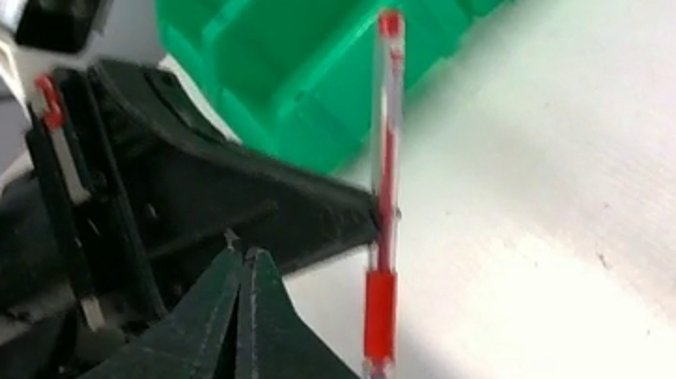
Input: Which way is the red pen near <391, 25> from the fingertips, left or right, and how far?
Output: That's 4.2 cm right.
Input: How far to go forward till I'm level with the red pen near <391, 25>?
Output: The red pen near <391, 25>: 10.2 cm.
